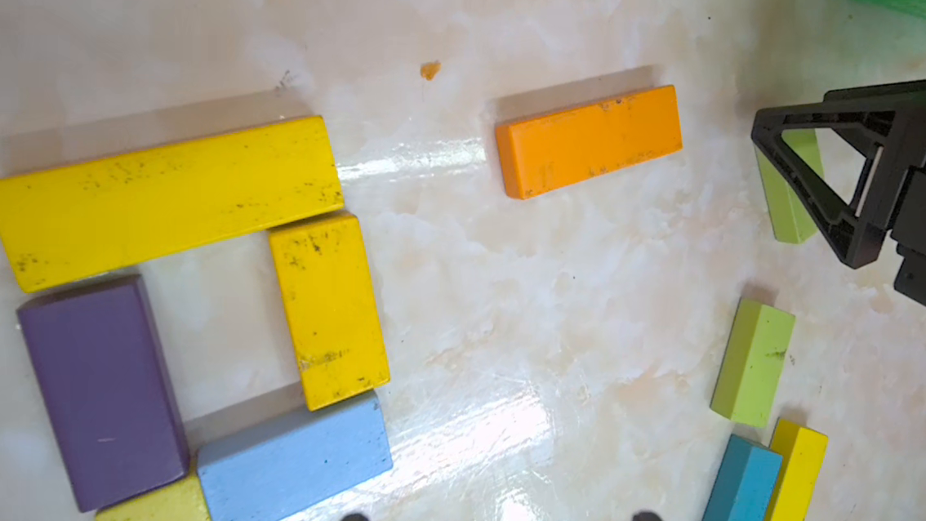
how long is the thing, the light green block near <762, 327>
Use mm. -> I'd say 59 millimeters.
With the gripper opened to 15 millimeters, will the light green block near <762, 327> fit between the fingers? -> no
How much is the width of the light blue block near <294, 460>? Use mm. -> Around 31 millimeters, I'd say.
Estimate how far from the lens the light green block near <762, 327> is. Use mm. -> It's 288 millimeters away.
I'd like to know which is nearer the camera: the light blue block near <294, 460> or the long yellow painted block near <86, 219>. -> The long yellow painted block is in front.
